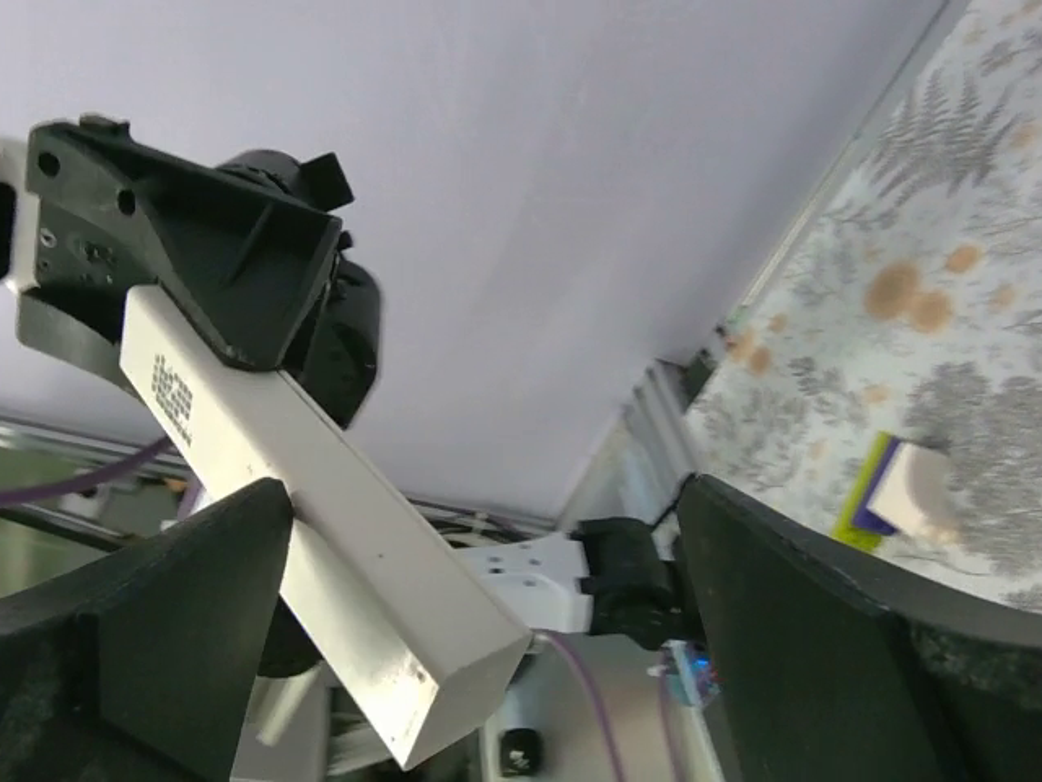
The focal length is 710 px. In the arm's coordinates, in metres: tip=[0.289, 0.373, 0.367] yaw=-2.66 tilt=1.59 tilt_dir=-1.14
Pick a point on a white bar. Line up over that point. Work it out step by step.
White bar: at (419, 639)
Spot straight below the gripper: right of the image
Gap right in the image ≈ -0.006 m
Gap up in the image ≈ -0.034 m
Image right, in the arm's axes = (cos(yaw), sin(yaw)) = (cos(-2.66), sin(-2.66)) = (-0.886, -0.463)
Image up, in the arm's axes = (-sin(yaw), cos(yaw)) = (0.463, -0.886)
Move = gap right · image right + gap up · image up = -0.006 · (-0.886, -0.463) + (-0.034) · (0.463, -0.886) = (-0.010, 0.033) m
New position = tip + move = (0.289, 0.373) + (-0.010, 0.033) = (0.279, 0.406) m
Distance to move = √((-0.010)² + 0.033²) = 0.034 m
Lined up already (within 0.02 m)? 0.034 ≥ 0.02, so no
